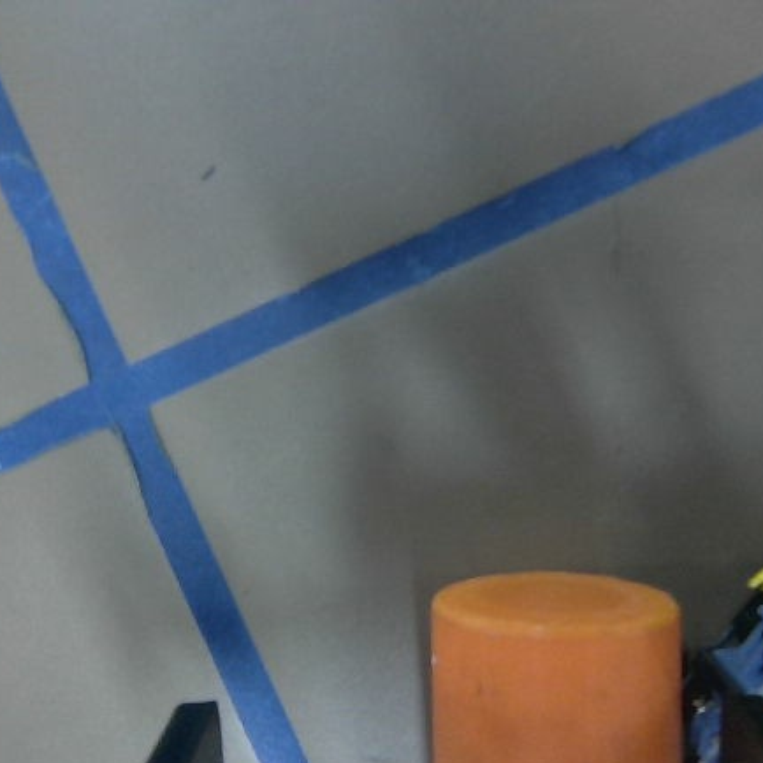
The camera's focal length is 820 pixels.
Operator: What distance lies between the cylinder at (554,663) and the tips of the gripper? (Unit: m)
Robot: 0.034 m.
